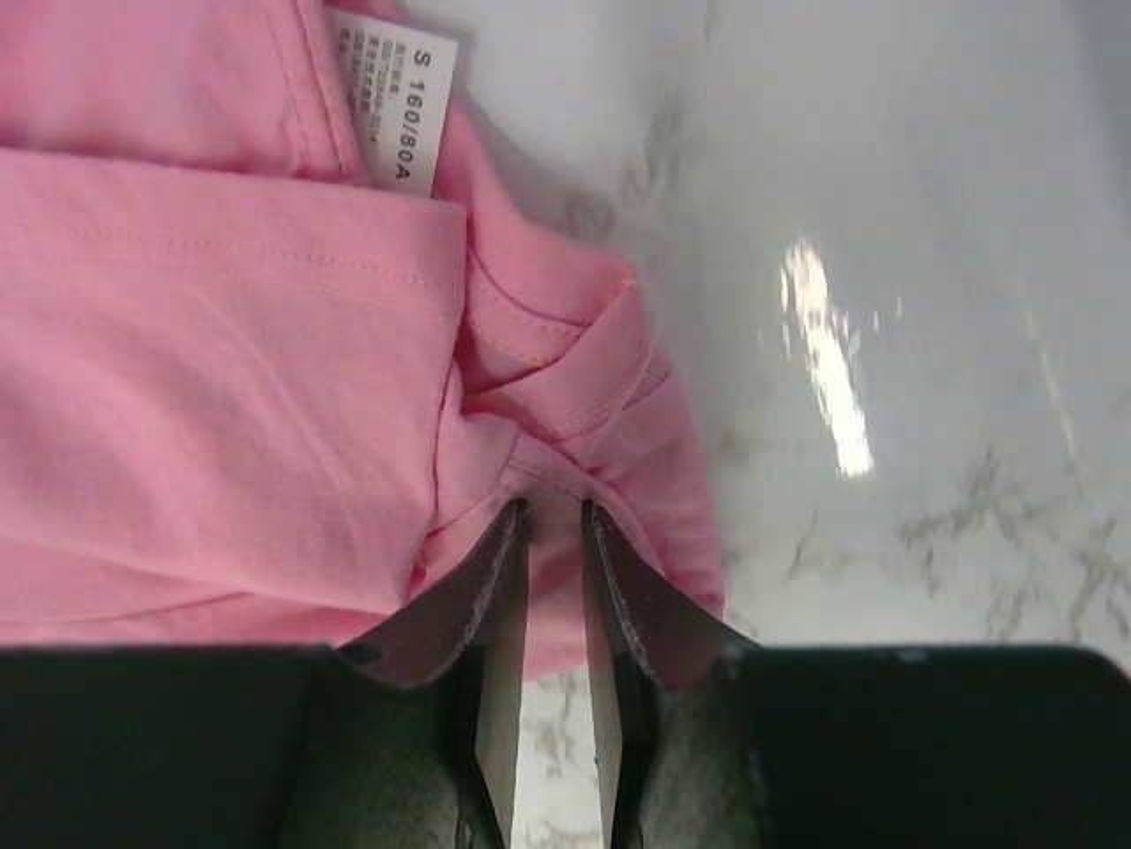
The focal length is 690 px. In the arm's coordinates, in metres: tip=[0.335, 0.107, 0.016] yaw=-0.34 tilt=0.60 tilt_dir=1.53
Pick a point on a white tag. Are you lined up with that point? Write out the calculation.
White tag: at (398, 69)
Where the gripper would land if lowered straight down: (552, 523)
Offset right in the picture: about -0.028 m
Offset up in the picture: about 0.090 m
Picture right, in the arm's axes = (cos(yaw), sin(yaw)) = (cos(-0.34), sin(-0.34)) = (0.943, -0.333)
Picture up, in the arm's axes = (-sin(yaw), cos(yaw)) = (0.333, 0.943)
Move = offset right * picture right + offset up * picture up = -0.028 * (0.943, -0.333) + 0.090 * (0.333, 0.943) = (0.004, 0.094) m
Target = tip + move = (0.335, 0.107) + (0.004, 0.094) = (0.339, 0.201) m
Length of the move = sqrt(0.004^2 + 0.094^2) = 0.094 m
Lined up (within 0.02 m)? 0.094 >= 0.02, so no
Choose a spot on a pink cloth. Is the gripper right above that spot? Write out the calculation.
Pink cloth: at (285, 379)
Where the gripper would land if lowered straight down: (552, 523)
Offset right in the picture: about -0.056 m
Offset up in the picture: about 0.031 m
Picture right, in the arm's axes = (cos(yaw), sin(yaw)) = (cos(-0.34), sin(-0.34)) = (0.943, -0.333)
Picture up, in the arm's axes = (-sin(yaw), cos(yaw)) = (0.333, 0.943)
Move = offset right * picture right + offset up * picture up = -0.056 * (0.943, -0.333) + 0.031 * (0.333, 0.943) = (-0.042, 0.048) m
Target = tip + move = (0.335, 0.107) + (-0.042, 0.048) = (0.293, 0.155) m
Length of the move = sqrt((-0.042)^2 + 0.048^2) = 0.064 m
Lined up (within 0.02 m)? 0.064 >= 0.02, so no
